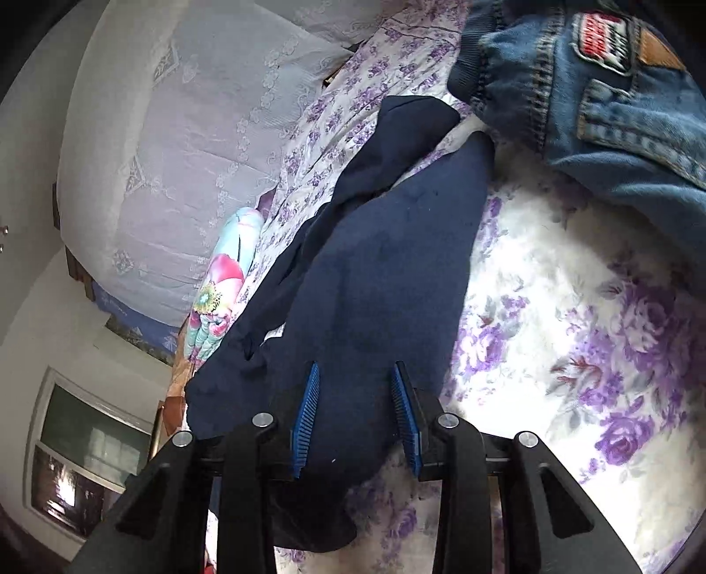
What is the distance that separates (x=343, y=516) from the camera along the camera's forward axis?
4.70 inches

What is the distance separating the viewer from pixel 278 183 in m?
0.772

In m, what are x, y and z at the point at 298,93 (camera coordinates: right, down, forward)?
(-0.141, -0.514, 0.525)

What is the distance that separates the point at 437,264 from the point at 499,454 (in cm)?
9.7

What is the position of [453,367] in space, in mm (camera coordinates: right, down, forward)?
(46, 32, 119)

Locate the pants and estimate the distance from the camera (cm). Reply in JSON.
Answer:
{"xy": [379, 283], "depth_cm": 14.1}

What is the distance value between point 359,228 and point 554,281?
11.3 cm

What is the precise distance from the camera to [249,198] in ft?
2.701

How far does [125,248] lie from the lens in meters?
0.857

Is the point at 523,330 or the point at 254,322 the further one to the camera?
the point at 254,322

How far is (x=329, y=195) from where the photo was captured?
446 mm

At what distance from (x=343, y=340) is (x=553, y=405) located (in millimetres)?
102

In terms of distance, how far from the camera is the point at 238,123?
0.597 metres

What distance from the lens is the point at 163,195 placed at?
0.747 metres

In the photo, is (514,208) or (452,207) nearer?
(514,208)

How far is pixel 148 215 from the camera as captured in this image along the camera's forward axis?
2.575ft

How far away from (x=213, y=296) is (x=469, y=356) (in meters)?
0.646

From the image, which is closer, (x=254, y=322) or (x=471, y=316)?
(x=471, y=316)
